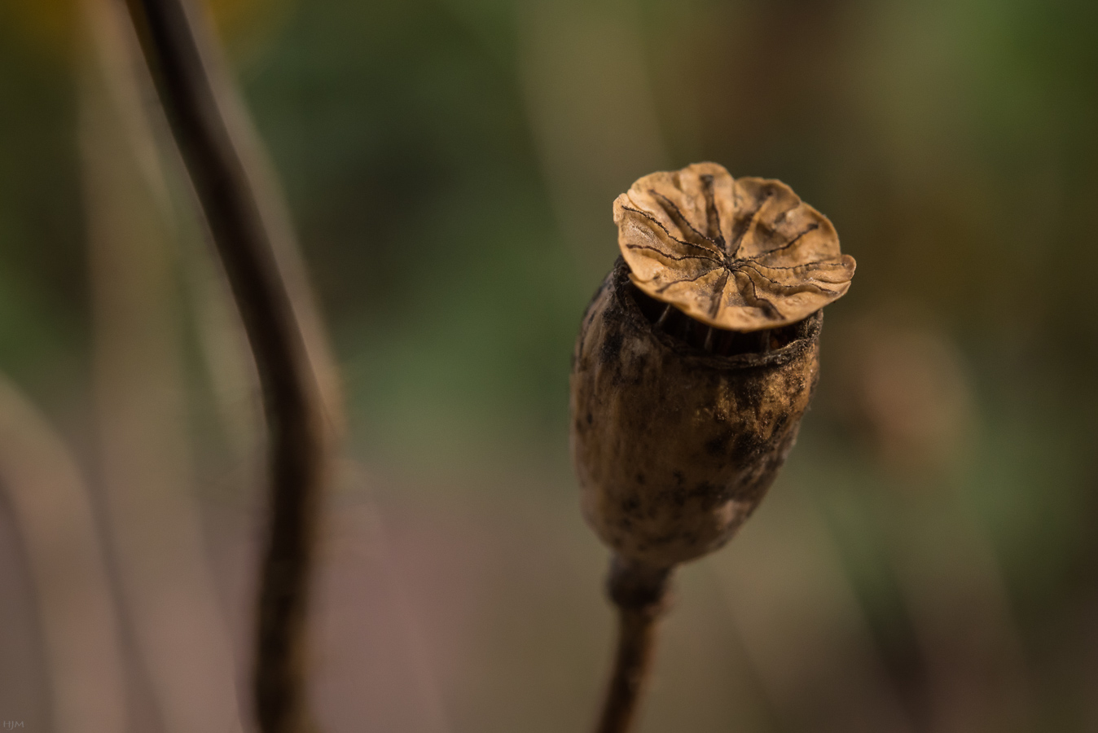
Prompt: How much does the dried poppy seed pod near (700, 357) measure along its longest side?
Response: roughly 2.0 cm

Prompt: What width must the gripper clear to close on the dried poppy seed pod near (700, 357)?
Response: roughly 1.2 cm

